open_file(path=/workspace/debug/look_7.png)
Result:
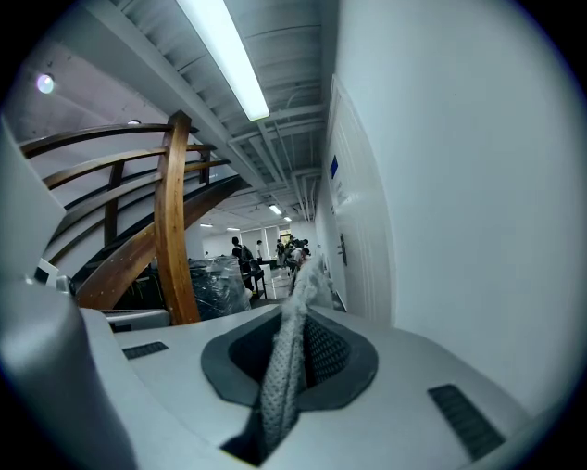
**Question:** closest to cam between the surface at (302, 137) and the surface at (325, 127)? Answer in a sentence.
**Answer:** Between the surface at (302, 137) and the surface at (325, 127), the one more in the foreground is the surface at (325, 127).

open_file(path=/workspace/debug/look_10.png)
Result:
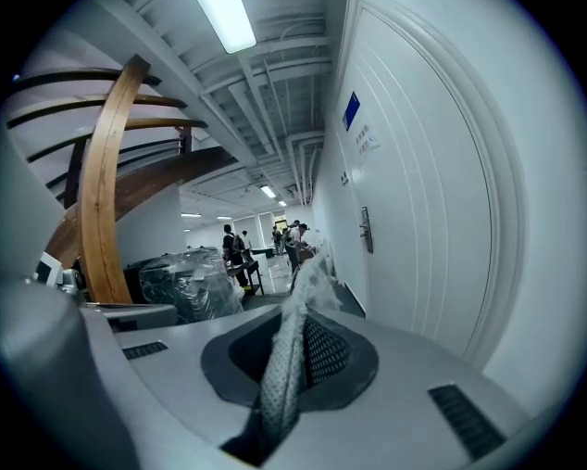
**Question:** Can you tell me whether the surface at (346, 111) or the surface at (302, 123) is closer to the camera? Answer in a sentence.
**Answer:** Weighing the surface at (346, 111) against the surface at (302, 123) for camera distance, the nearer is the surface at (346, 111).

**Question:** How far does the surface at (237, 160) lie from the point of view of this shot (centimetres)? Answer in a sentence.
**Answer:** The surface at (237, 160) is at a depth of 200 cm.

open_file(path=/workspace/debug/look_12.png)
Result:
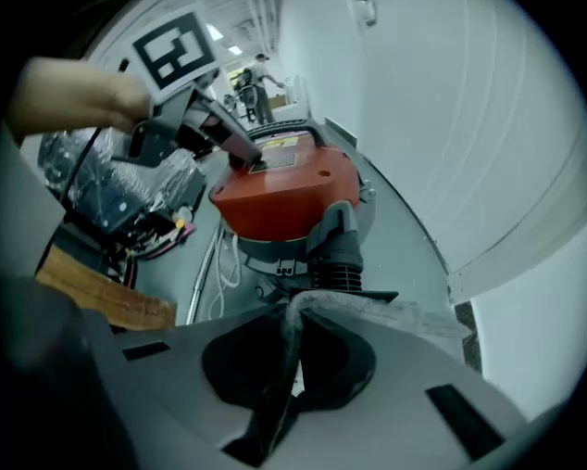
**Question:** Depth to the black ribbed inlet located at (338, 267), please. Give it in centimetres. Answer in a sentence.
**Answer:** From the viewpoint of this photo, the black ribbed inlet located at (338, 267) is 12 cm away.

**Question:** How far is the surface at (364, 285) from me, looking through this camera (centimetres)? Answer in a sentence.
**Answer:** The distance between the lens and the surface at (364, 285) is 45 cm.

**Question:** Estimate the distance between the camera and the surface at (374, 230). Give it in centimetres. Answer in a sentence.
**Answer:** The scene depth at the surface at (374, 230) is 55 cm.

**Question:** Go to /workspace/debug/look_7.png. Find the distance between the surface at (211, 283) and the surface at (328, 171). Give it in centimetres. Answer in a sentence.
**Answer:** The Euclidean distance from the surface at (211, 283) to the surface at (328, 171) measures 177 cm.

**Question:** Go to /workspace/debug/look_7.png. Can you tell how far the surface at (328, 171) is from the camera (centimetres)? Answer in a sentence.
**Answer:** The camera's distance to the surface at (328, 171) comes out to 156 cm.

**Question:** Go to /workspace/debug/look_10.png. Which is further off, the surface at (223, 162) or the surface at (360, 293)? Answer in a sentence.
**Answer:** Of the two, the surface at (223, 162) and the surface at (360, 293), the farther is the surface at (223, 162).

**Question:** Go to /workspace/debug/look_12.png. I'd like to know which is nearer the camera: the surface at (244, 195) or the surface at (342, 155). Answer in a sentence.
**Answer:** Out of the surface at (244, 195) and the surface at (342, 155), closest to the camera is the surface at (244, 195).

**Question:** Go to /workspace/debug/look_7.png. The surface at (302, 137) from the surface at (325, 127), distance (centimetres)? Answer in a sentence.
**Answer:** In the real scene, the surface at (302, 137) and the surface at (325, 127) are separated by 43 cm, point to point.

